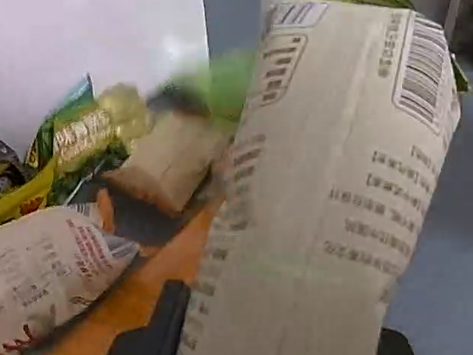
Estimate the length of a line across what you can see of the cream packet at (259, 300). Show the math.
Physical span ≈ 3.5 cm
Opposite edges: (195, 281), (378, 336)
Span in the image = sqrt((378 - 195)^2 + (336 - 281)^2) = 191 px
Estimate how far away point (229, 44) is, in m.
0.353
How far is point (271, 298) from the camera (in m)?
0.076
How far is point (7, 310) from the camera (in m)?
0.151
